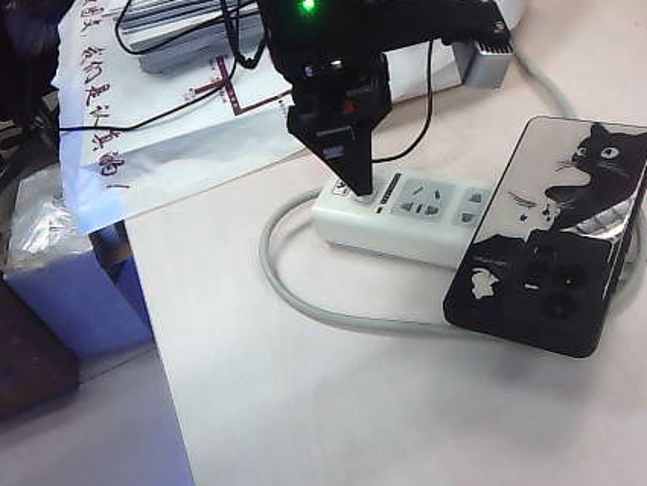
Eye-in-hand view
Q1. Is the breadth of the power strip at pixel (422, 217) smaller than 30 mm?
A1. no

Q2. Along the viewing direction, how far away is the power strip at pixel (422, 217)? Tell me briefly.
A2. The z-distance from the camera to the power strip at pixel (422, 217) is 44.2 cm.

